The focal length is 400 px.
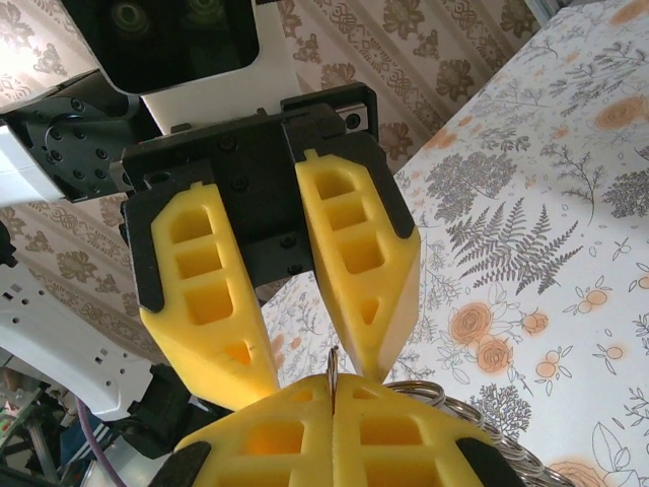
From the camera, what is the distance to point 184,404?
0.480 meters

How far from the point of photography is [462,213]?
0.449 metres

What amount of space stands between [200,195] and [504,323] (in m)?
0.281

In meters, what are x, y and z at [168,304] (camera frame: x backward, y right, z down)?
(-0.096, -0.038, 0.015)

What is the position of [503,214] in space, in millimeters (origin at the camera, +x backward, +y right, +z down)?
(-396, 177, -29)

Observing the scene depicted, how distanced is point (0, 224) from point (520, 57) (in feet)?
2.223

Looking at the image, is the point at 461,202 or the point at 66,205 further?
the point at 66,205

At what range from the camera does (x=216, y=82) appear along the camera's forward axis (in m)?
0.136

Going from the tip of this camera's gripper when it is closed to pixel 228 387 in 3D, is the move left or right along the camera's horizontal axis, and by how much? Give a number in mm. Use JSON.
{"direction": "left", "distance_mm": 24}

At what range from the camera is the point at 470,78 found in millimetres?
676

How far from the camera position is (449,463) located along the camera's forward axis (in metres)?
0.057

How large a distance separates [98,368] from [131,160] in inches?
15.16

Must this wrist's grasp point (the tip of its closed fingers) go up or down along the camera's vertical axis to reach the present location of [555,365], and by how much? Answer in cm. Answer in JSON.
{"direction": "down", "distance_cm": 4.7}

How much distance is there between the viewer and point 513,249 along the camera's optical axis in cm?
35.7

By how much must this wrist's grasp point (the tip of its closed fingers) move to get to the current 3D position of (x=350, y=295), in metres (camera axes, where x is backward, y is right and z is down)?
(-0.003, 0.004, -0.023)

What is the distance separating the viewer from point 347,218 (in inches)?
4.40

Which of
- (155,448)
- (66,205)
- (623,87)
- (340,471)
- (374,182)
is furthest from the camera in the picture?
(66,205)

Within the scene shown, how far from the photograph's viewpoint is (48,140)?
0.664ft

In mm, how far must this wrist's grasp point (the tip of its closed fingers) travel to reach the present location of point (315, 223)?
43

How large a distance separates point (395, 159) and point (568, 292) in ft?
1.551

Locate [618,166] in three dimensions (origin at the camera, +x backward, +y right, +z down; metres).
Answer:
(-0.327, 0.243, -0.064)

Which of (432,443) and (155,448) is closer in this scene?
(432,443)

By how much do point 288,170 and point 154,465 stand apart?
0.464 meters

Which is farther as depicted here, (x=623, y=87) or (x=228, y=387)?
(x=623, y=87)

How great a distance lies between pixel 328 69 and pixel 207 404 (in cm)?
53.1

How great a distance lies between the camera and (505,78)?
22.54 inches

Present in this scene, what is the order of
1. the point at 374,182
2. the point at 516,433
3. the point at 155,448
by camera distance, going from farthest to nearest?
the point at 155,448 → the point at 516,433 → the point at 374,182
